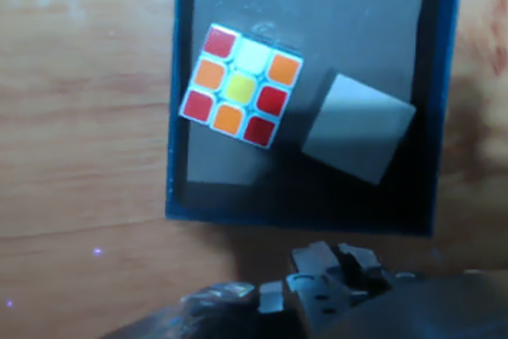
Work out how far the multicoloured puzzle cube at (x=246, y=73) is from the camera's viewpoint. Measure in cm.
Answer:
35.5 cm
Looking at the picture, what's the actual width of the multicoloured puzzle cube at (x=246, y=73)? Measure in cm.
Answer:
5.5 cm
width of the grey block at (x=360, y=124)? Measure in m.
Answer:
0.047 m
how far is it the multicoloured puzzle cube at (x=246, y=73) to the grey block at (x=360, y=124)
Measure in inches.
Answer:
2.8 in
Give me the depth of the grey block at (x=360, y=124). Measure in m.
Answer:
0.362 m
